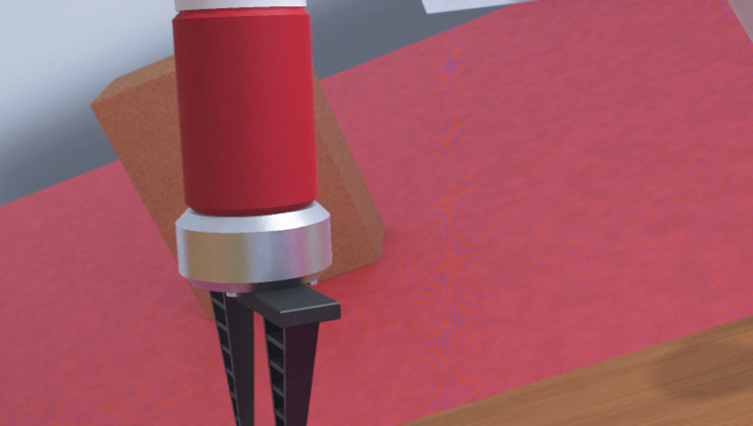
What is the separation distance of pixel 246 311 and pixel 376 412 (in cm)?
197.0

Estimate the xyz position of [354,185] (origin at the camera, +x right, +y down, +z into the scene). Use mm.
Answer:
(-64, -82, 3061)

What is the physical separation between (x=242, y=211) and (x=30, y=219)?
5.079 m

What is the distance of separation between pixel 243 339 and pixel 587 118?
306.5 centimetres

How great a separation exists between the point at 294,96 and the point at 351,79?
4712mm

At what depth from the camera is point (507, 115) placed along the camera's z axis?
3.700m

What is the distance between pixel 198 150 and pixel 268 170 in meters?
0.026

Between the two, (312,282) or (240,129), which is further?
(312,282)

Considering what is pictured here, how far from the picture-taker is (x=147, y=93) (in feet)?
9.432

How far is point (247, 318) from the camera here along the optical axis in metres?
0.418

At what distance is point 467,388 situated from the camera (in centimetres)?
227.9

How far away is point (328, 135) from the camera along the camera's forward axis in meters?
2.961

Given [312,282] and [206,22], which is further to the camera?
[312,282]

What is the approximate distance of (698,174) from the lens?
2.722m

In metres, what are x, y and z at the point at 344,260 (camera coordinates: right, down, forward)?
(-0.095, 0.139, 3.051)

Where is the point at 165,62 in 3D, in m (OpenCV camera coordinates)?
(-0.605, -0.432, 2.998)

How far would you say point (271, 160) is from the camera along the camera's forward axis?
36.3 cm

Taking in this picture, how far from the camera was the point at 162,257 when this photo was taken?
3860 mm

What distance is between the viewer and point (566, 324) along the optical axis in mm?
2345
